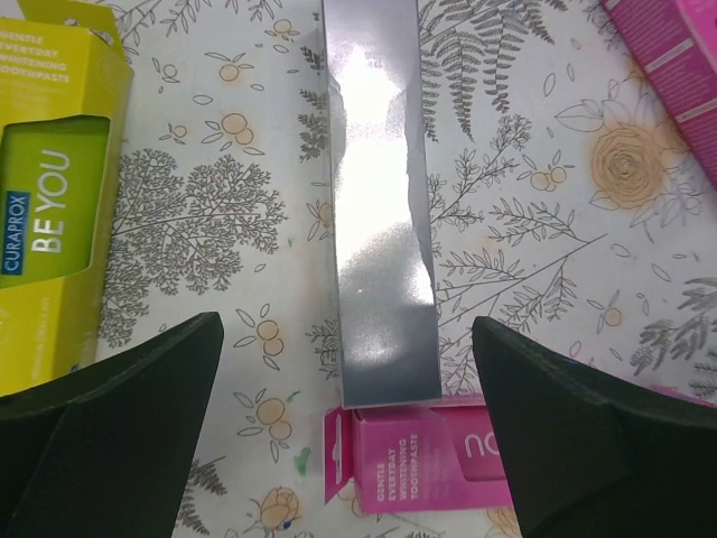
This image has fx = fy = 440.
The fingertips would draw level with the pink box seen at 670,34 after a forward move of 13.2 cm.
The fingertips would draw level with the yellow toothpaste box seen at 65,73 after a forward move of 8.0 cm.
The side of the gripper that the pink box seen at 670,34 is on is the right.
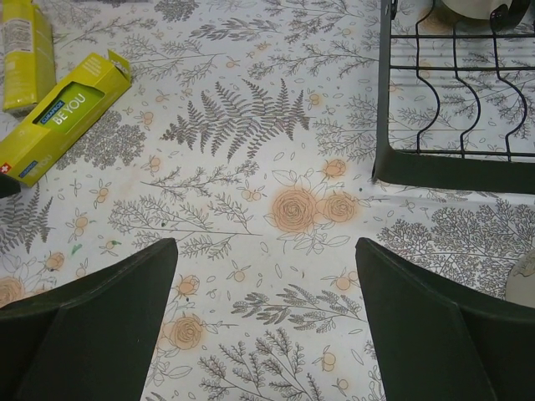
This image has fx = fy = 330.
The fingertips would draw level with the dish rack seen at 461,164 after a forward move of 8.4 cm.
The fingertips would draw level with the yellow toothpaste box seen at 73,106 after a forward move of 22.3 cm.
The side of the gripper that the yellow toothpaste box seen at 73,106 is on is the left.
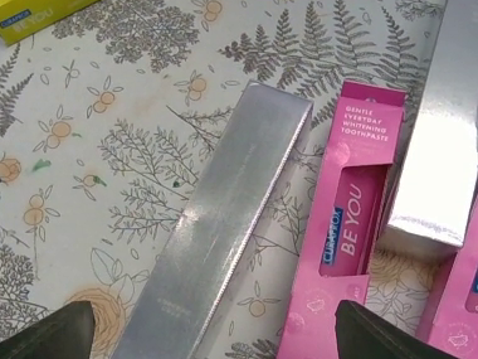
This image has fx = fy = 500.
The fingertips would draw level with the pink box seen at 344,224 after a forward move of 9.7 cm.
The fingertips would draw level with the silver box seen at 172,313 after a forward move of 5.0 cm.
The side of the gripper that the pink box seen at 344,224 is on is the right.
